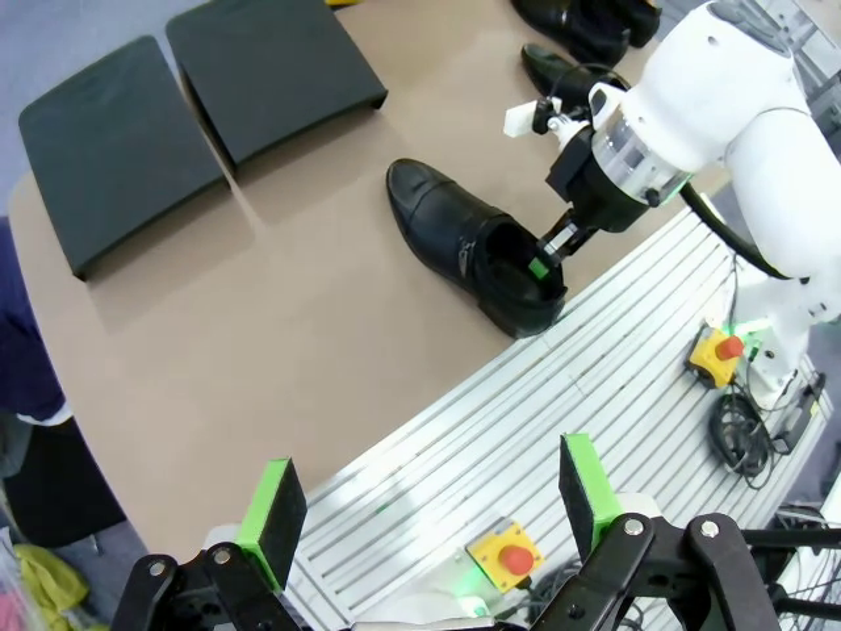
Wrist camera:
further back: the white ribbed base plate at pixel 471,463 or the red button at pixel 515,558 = white ribbed base plate
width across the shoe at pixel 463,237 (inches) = 4
